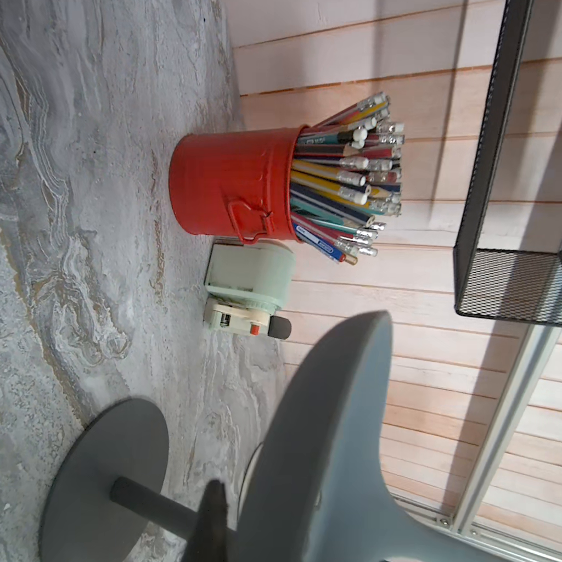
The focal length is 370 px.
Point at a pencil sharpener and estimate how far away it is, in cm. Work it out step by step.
Position in the image: (251, 270)
Endpoints: (204, 285), (288, 290)
Apparent span = sqrt((288 - 204)^2 + (290 - 285)^2) = 84 px
Real span: about 8.8 cm
Depth = focal length * real span / apparent span = 370 * 8.8 / 84 = 38.8 cm
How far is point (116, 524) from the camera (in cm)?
30.6
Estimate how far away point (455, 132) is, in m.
0.40
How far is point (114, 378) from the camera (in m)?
0.29
